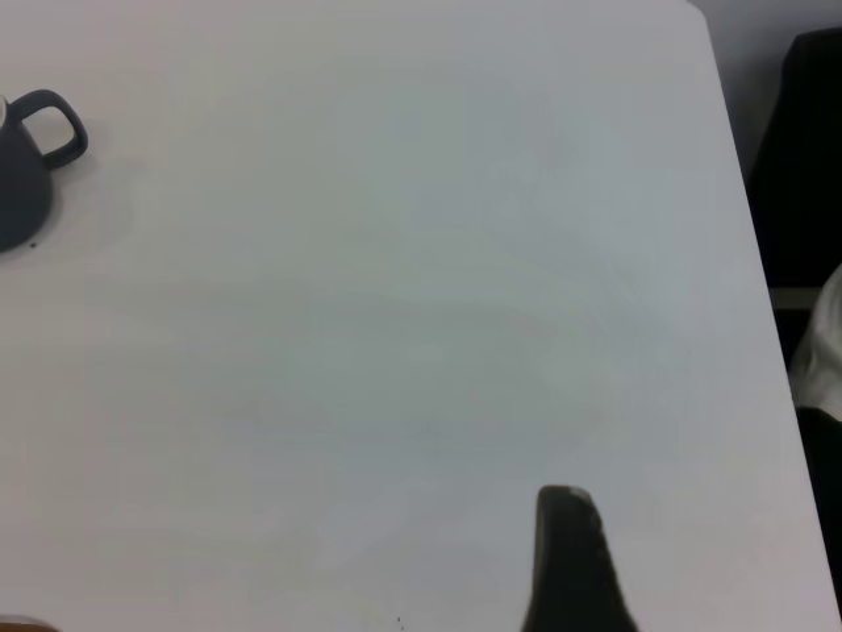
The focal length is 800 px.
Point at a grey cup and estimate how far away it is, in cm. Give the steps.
Pixel: (21, 165)
Endpoints: (44, 90), (44, 224)
Apparent size = 224 - 90 = 134 px
Actual size: about 8.8 cm
Depth = focal length * actual size / apparent size = 800 * 8.8 / 134 = 52.5 cm
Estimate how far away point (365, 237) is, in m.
0.56
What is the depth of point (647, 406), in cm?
51.0
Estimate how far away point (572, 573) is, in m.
0.10
